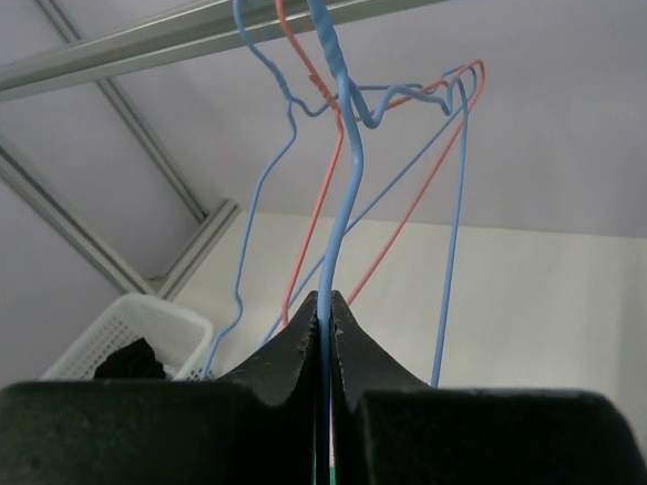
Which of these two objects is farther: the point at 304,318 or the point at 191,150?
the point at 191,150

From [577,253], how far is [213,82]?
663 mm

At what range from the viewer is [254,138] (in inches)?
32.85

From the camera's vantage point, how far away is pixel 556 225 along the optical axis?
0.67 meters

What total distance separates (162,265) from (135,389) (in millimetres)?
1083

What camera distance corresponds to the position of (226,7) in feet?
0.89

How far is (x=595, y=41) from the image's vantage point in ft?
1.52

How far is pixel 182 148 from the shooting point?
96.6cm

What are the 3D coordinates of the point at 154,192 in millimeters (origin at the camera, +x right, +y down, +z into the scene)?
(-392, -117, 1015)

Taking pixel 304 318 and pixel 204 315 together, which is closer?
pixel 304 318

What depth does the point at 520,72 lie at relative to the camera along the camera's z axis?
52.5cm

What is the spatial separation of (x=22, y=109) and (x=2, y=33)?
0.12 meters

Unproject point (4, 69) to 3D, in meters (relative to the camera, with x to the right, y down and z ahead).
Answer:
(-0.341, -0.186, 0.467)

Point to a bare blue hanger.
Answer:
[356, 171]

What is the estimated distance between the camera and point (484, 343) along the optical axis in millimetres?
593

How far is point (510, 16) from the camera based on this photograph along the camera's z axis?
1.586 feet

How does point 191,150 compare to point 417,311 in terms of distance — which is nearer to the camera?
point 417,311

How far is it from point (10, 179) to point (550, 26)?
29.84 inches
